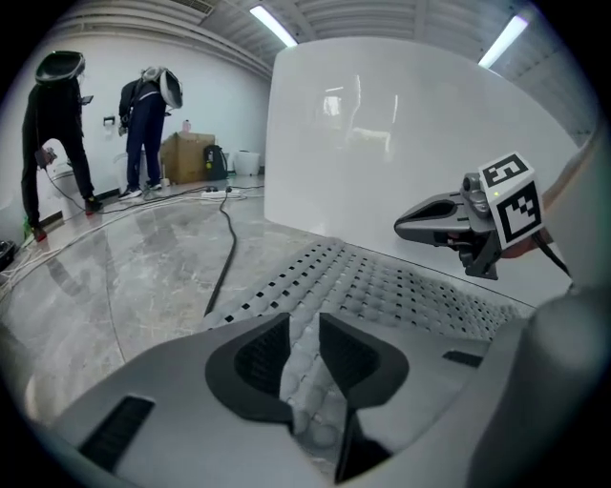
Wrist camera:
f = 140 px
camera-nearest of the point at x=284, y=132 and the point at x=224, y=130: The point at x=284, y=132
the point at x=410, y=221 distance to camera: 17.7cm
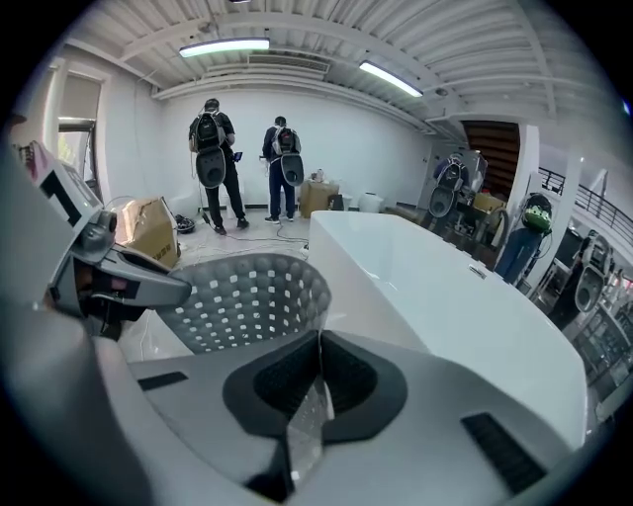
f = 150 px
camera-nearest of the point at x=347, y=254 and the point at x=189, y=257: The point at x=347, y=254
the point at x=261, y=228 distance to camera: 202.9cm
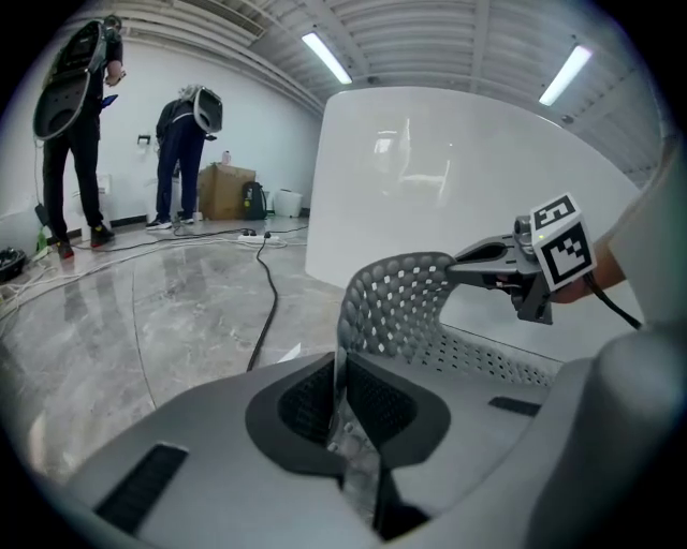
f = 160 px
camera-nearest of the point at x=347, y=243 and the point at x=286, y=312: The point at x=286, y=312
the point at x=278, y=179 distance to camera: 279.3cm
